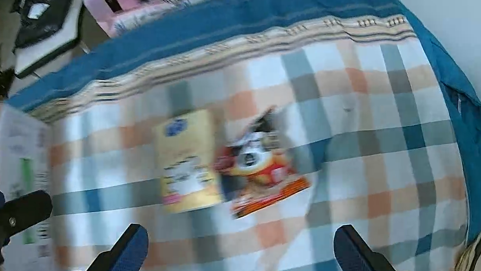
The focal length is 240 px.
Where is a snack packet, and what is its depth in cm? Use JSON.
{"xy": [258, 157], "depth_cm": 20.2}
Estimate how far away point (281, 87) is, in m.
0.255
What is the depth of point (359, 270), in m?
0.078
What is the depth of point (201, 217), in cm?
25.4
